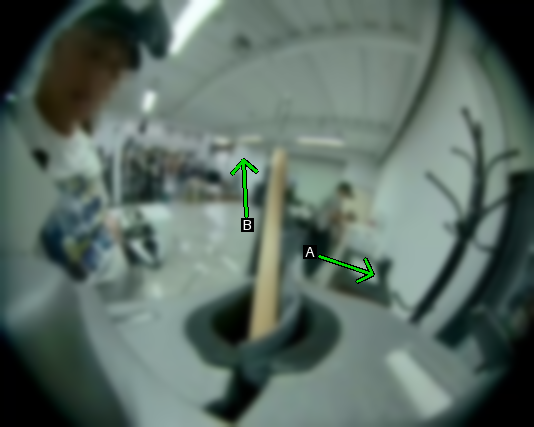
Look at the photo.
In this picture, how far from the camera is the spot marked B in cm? 560 cm.
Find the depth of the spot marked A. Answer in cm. 95 cm.
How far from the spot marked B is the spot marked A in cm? 599 cm.
